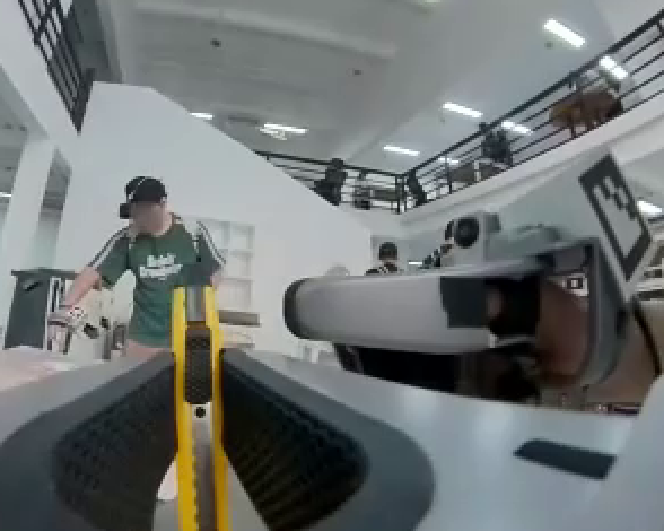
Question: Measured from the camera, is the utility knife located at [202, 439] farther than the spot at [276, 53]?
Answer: Nope

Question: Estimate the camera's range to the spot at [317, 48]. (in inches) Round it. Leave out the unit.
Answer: 192

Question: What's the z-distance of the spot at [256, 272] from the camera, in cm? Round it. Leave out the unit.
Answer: 382

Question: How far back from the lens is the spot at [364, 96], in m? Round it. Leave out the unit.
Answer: 6.12

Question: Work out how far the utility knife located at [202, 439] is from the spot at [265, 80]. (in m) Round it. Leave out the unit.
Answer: 6.34

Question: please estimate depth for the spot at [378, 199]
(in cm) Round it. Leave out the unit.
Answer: 682

